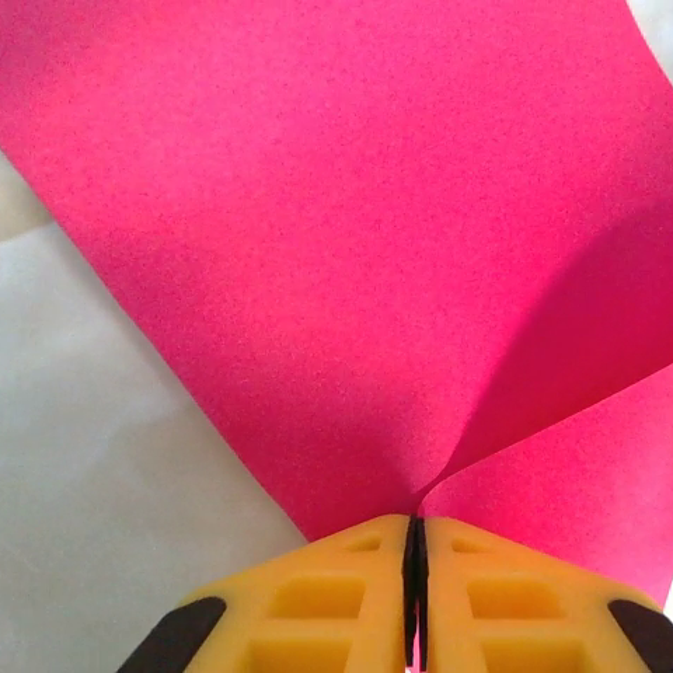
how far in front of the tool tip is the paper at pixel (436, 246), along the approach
0.017 m.
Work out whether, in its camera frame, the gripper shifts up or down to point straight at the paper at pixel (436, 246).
Up.
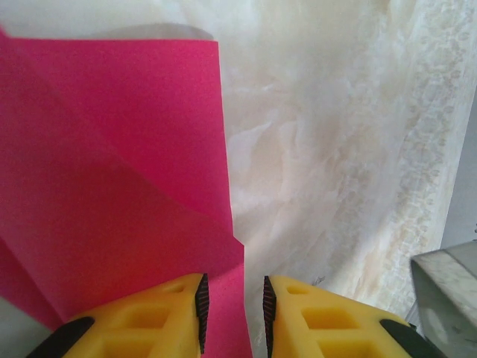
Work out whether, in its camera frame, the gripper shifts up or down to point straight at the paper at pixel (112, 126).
Up.
